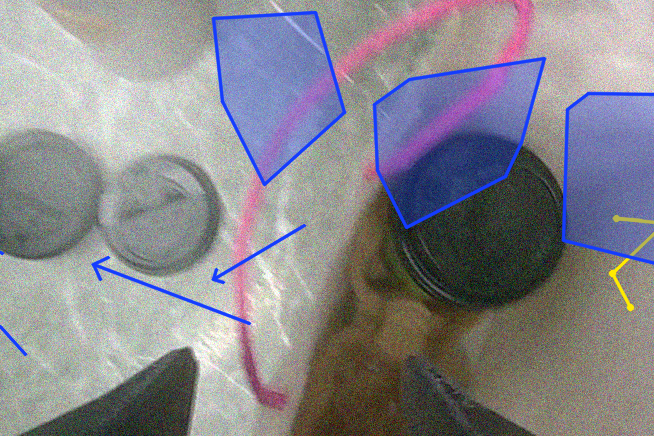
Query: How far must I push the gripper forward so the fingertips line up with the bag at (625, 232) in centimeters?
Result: 11.4
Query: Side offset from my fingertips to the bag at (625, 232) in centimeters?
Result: right: 14.4
